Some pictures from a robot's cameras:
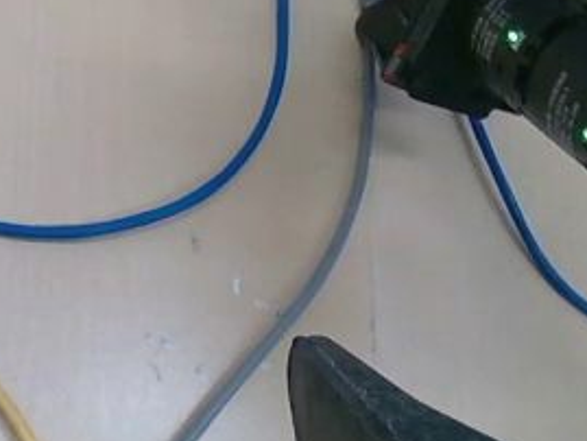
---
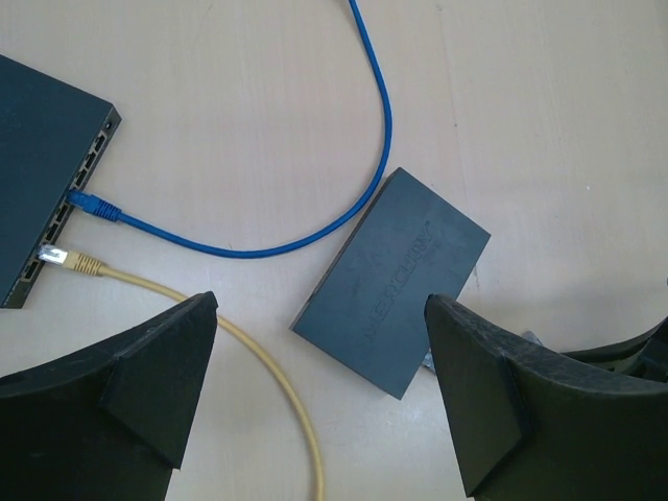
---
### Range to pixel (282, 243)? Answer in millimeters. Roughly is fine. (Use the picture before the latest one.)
432 millimeters

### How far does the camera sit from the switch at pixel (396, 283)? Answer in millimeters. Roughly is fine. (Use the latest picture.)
319 millimeters

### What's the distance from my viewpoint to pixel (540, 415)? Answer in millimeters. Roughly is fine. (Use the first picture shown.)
483 millimeters

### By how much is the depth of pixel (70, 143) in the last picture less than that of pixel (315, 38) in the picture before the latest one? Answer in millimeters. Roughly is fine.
198 millimeters

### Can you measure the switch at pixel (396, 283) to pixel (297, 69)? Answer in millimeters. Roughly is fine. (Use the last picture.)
204 millimeters

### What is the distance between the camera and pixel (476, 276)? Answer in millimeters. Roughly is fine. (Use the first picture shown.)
489 millimeters

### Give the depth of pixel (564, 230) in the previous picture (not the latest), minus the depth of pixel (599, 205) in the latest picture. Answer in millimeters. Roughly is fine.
125 millimeters

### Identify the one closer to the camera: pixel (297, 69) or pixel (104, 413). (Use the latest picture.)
Pixel (104, 413)

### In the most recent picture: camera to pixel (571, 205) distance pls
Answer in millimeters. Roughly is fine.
399 millimeters

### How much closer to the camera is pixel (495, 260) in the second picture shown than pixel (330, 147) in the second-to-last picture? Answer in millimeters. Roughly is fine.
93 millimeters

